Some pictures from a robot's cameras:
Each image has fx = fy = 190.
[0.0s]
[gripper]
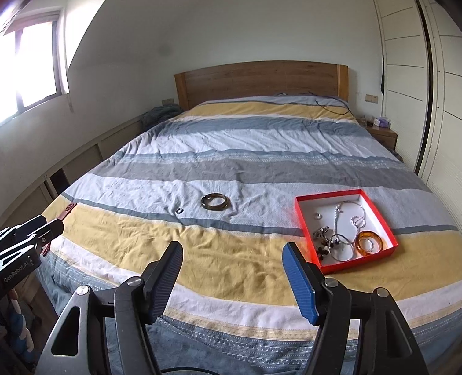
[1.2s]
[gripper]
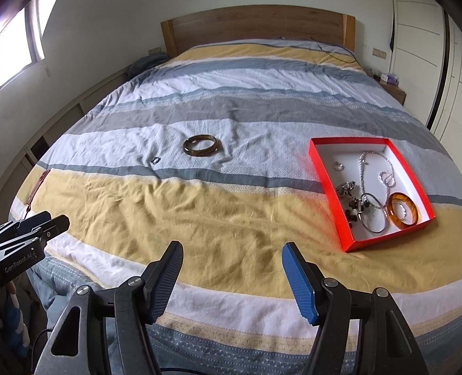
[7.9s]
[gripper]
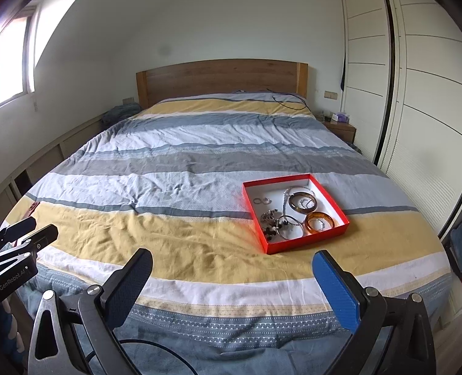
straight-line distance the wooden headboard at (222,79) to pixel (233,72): 13.7 centimeters
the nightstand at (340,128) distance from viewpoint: 158.3 centimeters
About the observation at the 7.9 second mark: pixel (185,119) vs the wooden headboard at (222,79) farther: The wooden headboard at (222,79)
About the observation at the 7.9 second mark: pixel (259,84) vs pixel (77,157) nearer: Pixel (77,157)
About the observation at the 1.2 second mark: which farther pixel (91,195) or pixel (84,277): Pixel (91,195)
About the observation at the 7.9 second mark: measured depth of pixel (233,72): 165.7 centimeters
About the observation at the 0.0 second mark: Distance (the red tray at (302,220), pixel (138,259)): 38.4 centimeters
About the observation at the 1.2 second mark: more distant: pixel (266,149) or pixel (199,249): Pixel (266,149)
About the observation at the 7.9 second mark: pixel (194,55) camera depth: 158.9 centimeters
